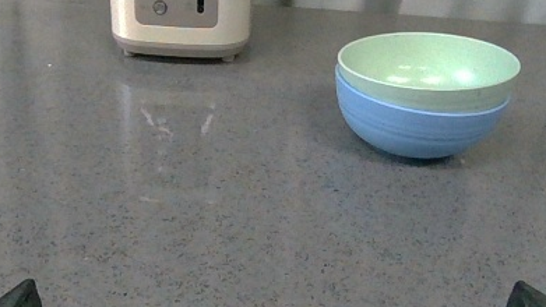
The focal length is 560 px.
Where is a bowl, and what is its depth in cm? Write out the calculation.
Position in the image: (407, 133)
Endpoints: (339, 105), (487, 134)
Size in the image = sqrt((487 - 339)^2 + (134 - 105)^2) = 151 px
True size: about 11.0 cm
Depth = focal length * true size / size in the image = 560 * 11.0 / 151 = 40.8 cm
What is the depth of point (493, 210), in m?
0.38
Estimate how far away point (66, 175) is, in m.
0.41
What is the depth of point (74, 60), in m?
0.60
